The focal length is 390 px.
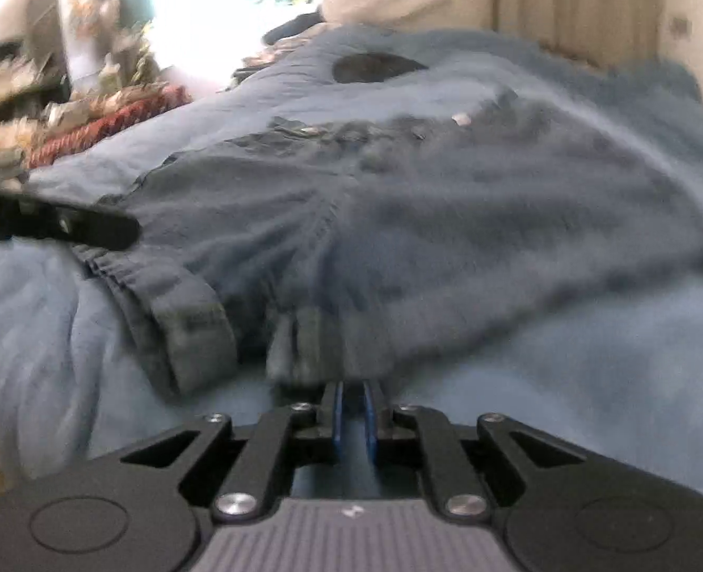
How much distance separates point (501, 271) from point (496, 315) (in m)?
0.03

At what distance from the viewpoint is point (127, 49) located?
2151mm

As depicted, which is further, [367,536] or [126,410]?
[126,410]

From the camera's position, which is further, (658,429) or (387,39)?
(387,39)

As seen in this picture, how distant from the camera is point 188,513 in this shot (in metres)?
0.05

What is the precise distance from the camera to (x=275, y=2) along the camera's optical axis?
184.3 cm

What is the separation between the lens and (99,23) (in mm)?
1968

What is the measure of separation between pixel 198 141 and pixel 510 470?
60.7 cm

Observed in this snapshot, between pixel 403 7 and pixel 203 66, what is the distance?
4.578ft

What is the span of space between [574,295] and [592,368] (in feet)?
0.15

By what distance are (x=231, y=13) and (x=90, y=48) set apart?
116.5 cm

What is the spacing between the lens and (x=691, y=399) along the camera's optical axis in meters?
0.11

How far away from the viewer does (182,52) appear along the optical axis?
2.19 m

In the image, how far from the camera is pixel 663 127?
34.03 inches

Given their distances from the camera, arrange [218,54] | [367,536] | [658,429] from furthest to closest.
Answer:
[218,54] > [658,429] > [367,536]

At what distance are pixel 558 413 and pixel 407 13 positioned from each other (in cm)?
205.0

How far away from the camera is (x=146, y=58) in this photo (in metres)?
2.20

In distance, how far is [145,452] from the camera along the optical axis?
0.233ft

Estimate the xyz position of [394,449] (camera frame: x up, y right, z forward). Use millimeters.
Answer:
(-40, 10, 91)

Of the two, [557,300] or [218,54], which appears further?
[218,54]

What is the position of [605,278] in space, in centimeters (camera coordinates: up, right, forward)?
(0.6, 13.6, 17.9)

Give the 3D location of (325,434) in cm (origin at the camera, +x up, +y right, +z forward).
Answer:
(-3.6, -0.7, 9.0)

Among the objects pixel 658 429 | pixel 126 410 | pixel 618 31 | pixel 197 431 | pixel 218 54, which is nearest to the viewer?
pixel 197 431
